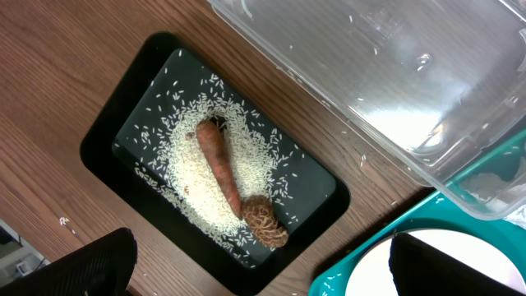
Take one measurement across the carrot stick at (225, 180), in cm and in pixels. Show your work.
Actual size ~ 12.3 cm
Endpoints: (203, 121), (239, 218)
Size in pixels = sqrt((239 - 203)**2 + (218 - 121)**2) = 103 px
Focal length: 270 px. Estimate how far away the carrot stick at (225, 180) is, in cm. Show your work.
Distance from the camera = focal length * actual size / size in pixels = 270 * 12.3 / 103 = 32.2 cm
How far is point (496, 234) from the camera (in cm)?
29.1
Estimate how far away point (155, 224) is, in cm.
33.2
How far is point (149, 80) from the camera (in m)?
0.315
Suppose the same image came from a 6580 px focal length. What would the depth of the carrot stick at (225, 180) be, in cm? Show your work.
Distance from the camera = focal length * actual size / size in pixels = 6580 * 12.3 / 103 = 785.8 cm
